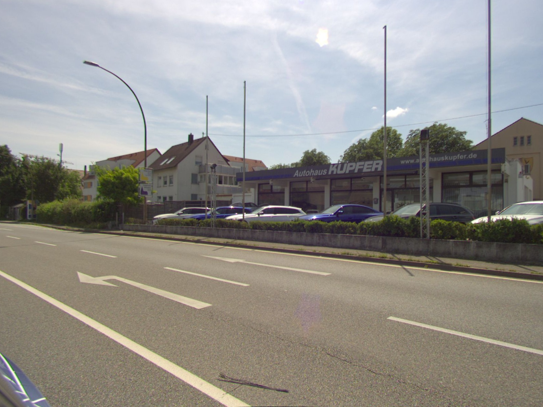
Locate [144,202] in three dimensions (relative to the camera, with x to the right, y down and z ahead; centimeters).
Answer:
(-970, -4, 2605)

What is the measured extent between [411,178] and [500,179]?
500 cm

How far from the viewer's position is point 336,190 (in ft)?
85.6

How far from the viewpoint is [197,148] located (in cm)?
4829

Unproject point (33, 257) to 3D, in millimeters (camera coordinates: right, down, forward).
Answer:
(-7704, 1694, 11166)

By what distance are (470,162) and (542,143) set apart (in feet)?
119

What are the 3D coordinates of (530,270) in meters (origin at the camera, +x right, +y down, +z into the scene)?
(5.36, 1.34, 6.87)

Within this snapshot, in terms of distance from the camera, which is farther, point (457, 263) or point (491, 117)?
point (491, 117)

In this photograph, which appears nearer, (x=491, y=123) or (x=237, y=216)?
(x=491, y=123)

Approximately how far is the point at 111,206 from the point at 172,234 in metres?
10.0

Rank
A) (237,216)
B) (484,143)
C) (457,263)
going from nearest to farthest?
1. (457,263)
2. (237,216)
3. (484,143)

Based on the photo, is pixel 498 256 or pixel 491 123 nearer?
pixel 498 256

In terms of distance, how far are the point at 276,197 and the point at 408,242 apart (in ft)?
79.2

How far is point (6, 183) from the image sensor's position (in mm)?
57497

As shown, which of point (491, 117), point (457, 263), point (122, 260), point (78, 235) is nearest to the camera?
point (457, 263)

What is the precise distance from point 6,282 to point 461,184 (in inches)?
845

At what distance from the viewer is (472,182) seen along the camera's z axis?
19.5 metres

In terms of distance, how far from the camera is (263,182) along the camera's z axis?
29.2m

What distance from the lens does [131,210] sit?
2602 centimetres

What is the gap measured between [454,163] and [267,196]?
1792 centimetres

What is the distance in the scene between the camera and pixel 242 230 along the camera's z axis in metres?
14.8

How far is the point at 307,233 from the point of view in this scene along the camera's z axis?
12.4 m

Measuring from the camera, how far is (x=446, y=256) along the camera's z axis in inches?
352
